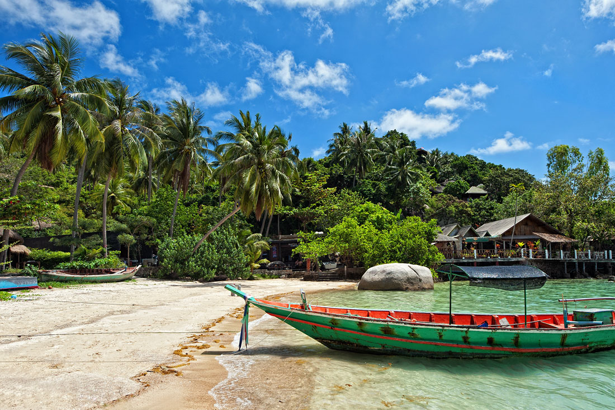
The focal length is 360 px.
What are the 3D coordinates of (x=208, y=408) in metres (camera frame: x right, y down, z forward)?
(-1.52, 3.12, 5.51)

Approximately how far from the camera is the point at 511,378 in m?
7.62

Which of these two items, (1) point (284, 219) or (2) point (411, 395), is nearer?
(2) point (411, 395)

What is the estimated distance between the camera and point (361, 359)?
8367 mm

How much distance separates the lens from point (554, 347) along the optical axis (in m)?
8.65

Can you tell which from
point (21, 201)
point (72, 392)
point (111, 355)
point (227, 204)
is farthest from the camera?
point (227, 204)

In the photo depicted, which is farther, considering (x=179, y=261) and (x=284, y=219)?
(x=284, y=219)

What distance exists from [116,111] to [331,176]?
3139 centimetres

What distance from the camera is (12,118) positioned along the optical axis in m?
19.5

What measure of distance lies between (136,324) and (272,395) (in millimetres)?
6473

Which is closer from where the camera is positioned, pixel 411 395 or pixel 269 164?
pixel 411 395

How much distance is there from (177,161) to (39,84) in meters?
9.99

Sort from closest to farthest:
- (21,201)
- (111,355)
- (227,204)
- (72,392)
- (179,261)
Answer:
(72,392) → (111,355) → (21,201) → (179,261) → (227,204)

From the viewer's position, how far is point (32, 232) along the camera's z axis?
103 ft

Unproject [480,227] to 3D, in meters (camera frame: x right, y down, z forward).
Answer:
(20.21, 2.58, 41.91)

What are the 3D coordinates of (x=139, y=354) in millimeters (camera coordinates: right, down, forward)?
(-3643, 3243, 7781)

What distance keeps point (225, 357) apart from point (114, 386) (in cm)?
260

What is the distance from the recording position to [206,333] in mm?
10250

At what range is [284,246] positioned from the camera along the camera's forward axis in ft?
130

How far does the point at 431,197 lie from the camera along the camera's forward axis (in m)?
48.8

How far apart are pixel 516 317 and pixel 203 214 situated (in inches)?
1010

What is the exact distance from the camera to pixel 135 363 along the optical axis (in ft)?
23.7

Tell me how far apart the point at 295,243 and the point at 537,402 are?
3281 cm
